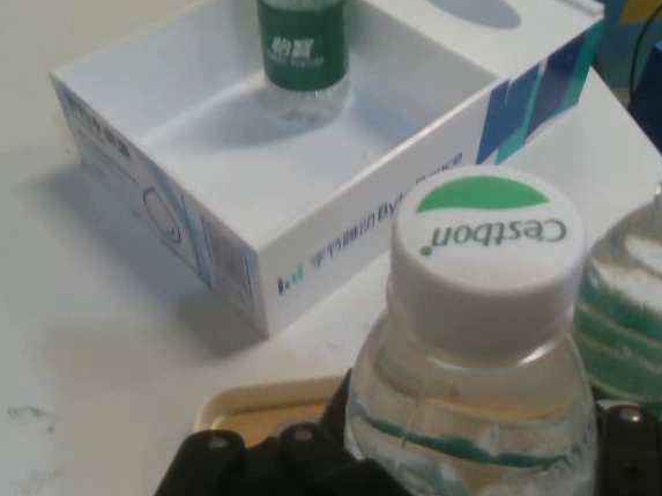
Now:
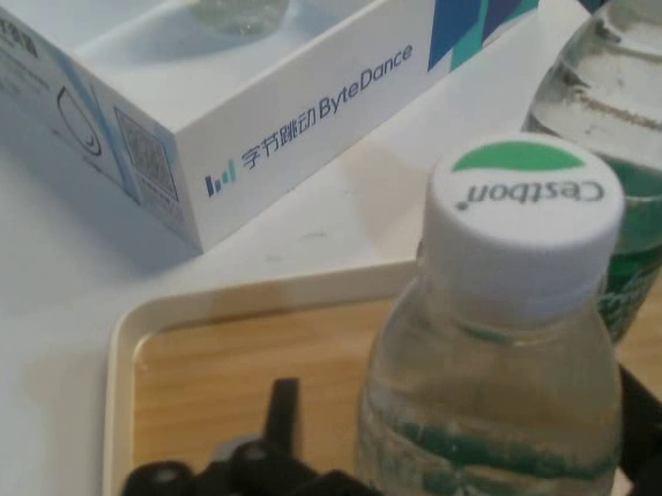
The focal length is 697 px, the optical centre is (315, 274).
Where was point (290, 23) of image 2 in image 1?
[348, 113]
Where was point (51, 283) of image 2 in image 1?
[135, 363]
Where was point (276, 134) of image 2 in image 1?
[340, 238]
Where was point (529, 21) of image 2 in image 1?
[570, 117]
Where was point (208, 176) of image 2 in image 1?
[280, 279]
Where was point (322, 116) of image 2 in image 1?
[381, 218]
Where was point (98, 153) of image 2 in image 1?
[178, 241]
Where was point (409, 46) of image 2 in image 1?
[459, 154]
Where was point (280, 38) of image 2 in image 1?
[337, 127]
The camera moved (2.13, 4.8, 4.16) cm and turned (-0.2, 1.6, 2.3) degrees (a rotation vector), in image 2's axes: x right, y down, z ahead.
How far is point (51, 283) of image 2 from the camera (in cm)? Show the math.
Same point in image 1: (135, 363)
Lens distortion: small
Without the rotation = (135, 363) rotated by (0.2, -1.6, -2.3) degrees = (118, 369)
Disparity in y = 369 - 283 = 86 px
Pixels from centre = 369 - 274 = 95 px
Depth = (focal length · move down - pixels from centre · move ahead) / disparity = (697 · 4.8 - 95 · 4.16) / 86 = (3345.6 - 395.2) / 86 = 2950.4 / 86 = 34.3 cm
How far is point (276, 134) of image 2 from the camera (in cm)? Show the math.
Same point in image 1: (340, 238)
Lens distortion: small
Without the rotation = (340, 238) rotated by (0.2, -1.6, -2.3) degrees = (319, 235)
Disparity in y = 235 - 134 = 101 px
Pixels from centre = 235 - 274 = -39 px
Depth = (focal length · move down - pixels from centre · move ahead) / disparity = (697 · 4.8 - (-39) · 4.16) / 101 = (3345.6 - (-162.24)) / 101 = 3507.84 / 101 = 34.7 cm
